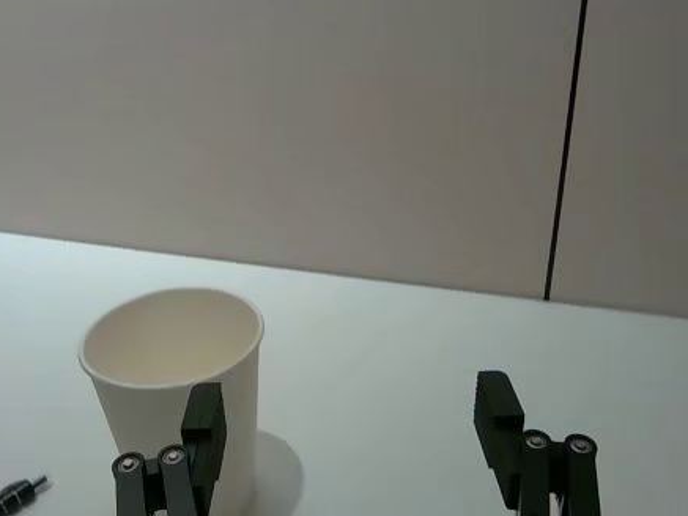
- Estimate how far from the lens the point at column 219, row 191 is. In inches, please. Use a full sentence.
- In this image, the depth of the point at column 219, row 191 is roughly 22.8 in.
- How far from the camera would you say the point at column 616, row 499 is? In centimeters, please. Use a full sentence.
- The range from the camera to the point at column 616, row 499 is 36.4 cm.
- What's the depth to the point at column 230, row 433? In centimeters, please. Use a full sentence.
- The point at column 230, row 433 has a depth from the camera of 30.6 cm.
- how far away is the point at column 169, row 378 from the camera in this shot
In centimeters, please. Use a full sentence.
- The point at column 169, row 378 appears at a camera distance of 35.0 cm.
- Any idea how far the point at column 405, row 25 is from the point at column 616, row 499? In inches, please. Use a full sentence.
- The point at column 405, row 25 and the point at column 616, row 499 are 13.6 in apart.
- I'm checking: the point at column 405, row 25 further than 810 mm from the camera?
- no
